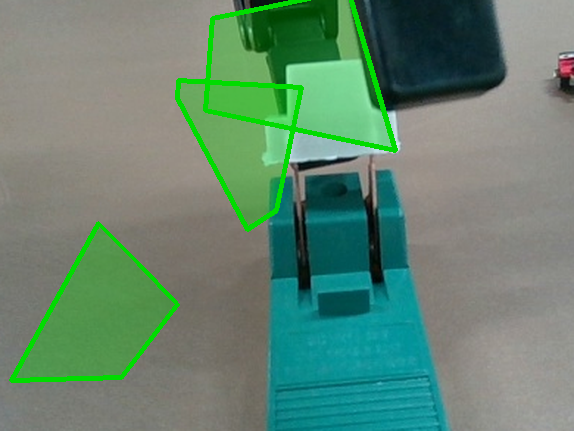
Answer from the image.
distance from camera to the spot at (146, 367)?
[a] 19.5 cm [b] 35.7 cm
a
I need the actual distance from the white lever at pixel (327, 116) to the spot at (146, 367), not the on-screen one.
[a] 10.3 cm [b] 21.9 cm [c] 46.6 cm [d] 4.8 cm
a
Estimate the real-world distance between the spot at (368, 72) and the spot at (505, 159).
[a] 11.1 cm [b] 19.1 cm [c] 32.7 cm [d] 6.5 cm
b
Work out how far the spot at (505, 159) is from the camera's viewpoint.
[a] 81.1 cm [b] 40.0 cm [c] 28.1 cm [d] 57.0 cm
c
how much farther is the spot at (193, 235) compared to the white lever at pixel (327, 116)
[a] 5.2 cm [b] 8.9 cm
b
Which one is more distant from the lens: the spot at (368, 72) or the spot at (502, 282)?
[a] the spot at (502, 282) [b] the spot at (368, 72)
a
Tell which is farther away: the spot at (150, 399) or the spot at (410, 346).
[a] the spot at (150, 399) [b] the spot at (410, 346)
a
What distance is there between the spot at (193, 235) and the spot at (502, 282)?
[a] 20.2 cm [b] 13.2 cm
b
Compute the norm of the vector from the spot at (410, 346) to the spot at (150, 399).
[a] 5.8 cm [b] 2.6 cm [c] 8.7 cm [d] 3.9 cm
c
